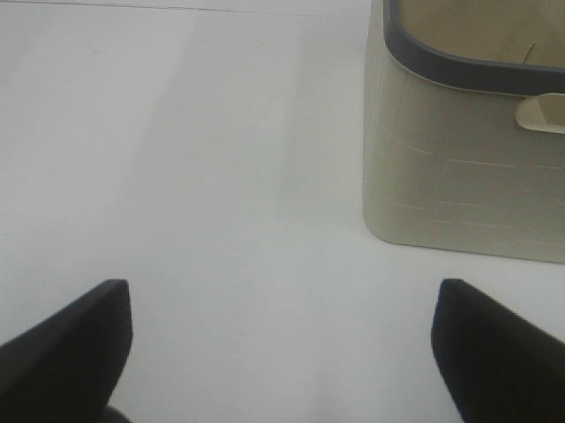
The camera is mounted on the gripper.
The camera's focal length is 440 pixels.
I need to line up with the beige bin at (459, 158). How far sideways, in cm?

Right 12.6 centimeters.

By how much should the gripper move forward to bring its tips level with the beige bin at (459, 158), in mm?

191 millimeters.

